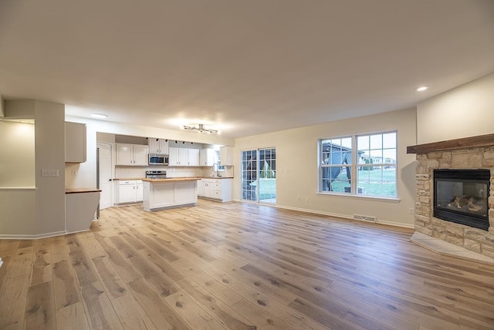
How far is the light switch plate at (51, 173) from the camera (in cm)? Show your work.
Endpoints: (41, 173), (59, 173)
Real size ≈ 31.1 cm
Apparent size = 59 − 41 = 18 px
Focal length ≈ 210 px
Depth = focal length × real size / apparent size = 210 × 31.1 / 18 = 362.8 cm
